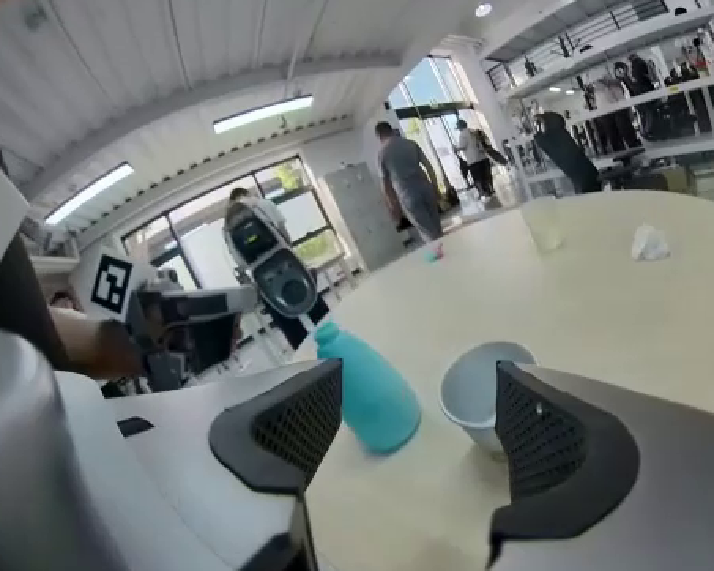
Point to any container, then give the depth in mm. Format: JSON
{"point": [371, 391], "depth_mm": 224}
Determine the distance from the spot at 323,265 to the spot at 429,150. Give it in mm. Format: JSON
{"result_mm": 4729}
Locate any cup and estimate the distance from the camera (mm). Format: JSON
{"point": [486, 391], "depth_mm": 170}
